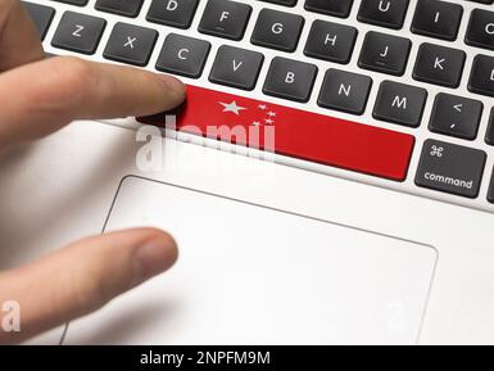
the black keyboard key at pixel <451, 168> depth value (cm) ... 37.0
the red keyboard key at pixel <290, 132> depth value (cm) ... 38.0
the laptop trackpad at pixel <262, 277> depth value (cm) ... 35.8
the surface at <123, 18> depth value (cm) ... 39.9
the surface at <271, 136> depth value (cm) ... 38.0
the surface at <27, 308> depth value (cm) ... 32.3
